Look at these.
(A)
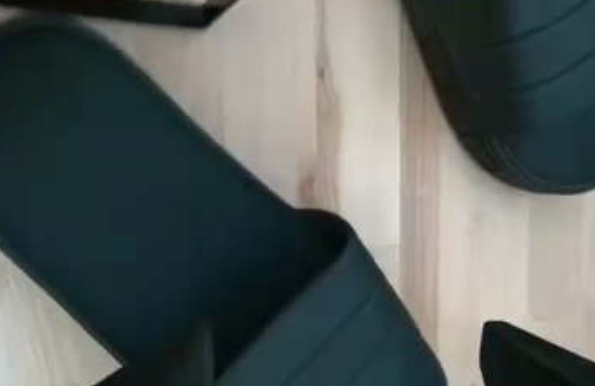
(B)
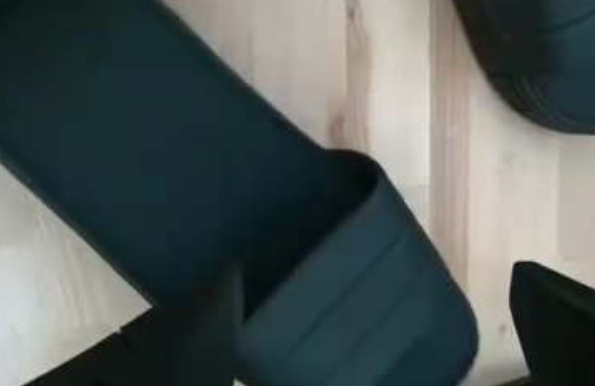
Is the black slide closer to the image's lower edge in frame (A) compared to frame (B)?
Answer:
Yes
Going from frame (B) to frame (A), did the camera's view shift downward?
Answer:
No
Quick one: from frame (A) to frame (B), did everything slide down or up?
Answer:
Up
